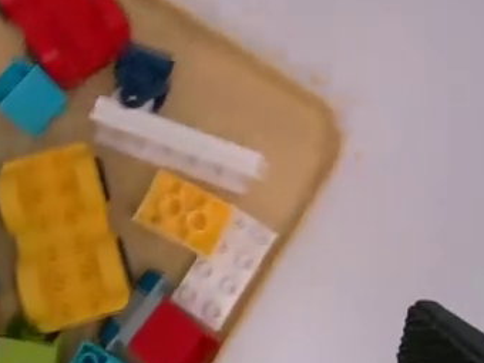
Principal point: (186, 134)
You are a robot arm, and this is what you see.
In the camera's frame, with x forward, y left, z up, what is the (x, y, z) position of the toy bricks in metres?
(0.310, 0.071, -0.053)

